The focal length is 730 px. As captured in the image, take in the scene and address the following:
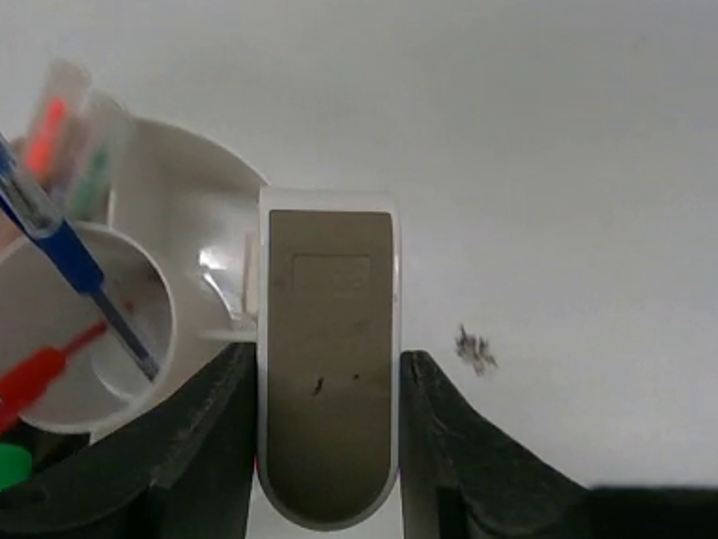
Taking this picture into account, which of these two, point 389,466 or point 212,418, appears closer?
point 212,418

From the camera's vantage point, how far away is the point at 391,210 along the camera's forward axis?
13.2 centimetres

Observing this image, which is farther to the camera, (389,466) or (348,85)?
(348,85)

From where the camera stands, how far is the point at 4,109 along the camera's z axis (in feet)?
1.138

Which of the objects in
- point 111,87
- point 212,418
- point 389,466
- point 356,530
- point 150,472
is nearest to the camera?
point 150,472

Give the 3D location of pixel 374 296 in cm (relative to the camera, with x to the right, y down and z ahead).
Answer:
(0.3, 0.5, 13.1)

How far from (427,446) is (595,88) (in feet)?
0.948

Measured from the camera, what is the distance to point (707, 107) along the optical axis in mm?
345

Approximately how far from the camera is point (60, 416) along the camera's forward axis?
21.9 centimetres

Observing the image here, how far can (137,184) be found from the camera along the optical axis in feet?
0.881

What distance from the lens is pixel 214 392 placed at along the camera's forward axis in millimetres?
115

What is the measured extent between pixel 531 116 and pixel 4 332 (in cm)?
24.4

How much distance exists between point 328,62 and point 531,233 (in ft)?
0.410

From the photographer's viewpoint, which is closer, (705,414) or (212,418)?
(212,418)

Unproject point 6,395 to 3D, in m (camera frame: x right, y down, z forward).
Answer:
(-0.100, 0.036, 0.205)

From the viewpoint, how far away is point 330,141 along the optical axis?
343 mm

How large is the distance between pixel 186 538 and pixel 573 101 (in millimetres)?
304

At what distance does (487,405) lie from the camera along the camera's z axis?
327 millimetres

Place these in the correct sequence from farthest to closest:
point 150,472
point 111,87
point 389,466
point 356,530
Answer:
1. point 111,87
2. point 356,530
3. point 389,466
4. point 150,472

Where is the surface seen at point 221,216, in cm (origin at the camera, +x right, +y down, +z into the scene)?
(-6.2, -2.4, 33.1)

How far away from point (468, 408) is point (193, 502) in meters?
0.041

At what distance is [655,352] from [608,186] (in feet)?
0.259

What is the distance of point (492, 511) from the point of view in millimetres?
68
